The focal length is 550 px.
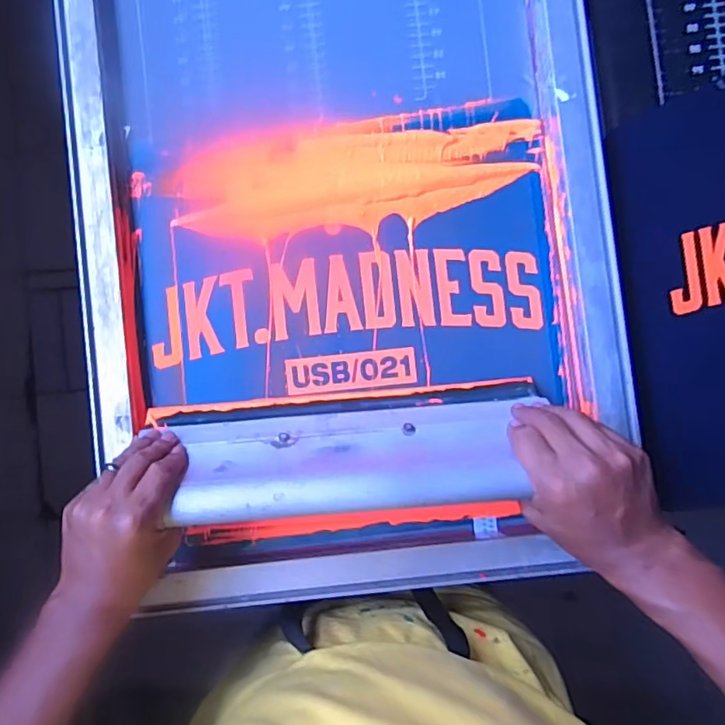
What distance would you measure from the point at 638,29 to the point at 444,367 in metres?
0.363

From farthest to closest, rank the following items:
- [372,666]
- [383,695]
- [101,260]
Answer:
[101,260]
[372,666]
[383,695]

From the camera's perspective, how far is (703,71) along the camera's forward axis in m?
0.558

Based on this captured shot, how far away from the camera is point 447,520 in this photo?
506 mm

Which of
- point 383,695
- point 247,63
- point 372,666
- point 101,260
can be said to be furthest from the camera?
point 247,63

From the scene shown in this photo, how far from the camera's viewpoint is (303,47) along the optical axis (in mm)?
510

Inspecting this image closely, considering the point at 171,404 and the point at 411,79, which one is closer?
the point at 171,404

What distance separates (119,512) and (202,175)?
1.027 ft

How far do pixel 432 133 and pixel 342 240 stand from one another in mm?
129

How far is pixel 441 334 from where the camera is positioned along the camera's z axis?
0.516 m

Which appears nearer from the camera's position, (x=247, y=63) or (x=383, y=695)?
(x=383, y=695)

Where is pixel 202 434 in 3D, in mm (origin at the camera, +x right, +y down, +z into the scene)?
(-136, 61, 445)

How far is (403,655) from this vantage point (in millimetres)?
394

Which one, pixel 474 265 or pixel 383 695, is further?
pixel 474 265

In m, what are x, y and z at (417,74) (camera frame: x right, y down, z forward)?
(0.047, -0.268, 0.527)

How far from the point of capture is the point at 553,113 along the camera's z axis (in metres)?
0.520

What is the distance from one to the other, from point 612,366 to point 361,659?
1.046 ft

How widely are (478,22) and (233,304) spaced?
13.71 inches

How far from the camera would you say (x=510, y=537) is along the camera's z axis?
1.623ft

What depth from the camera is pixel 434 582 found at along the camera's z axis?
484mm

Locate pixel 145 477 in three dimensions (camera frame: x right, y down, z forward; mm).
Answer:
(-156, 83, 371)

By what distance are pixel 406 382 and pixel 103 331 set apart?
27.5cm

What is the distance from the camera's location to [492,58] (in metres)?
0.535
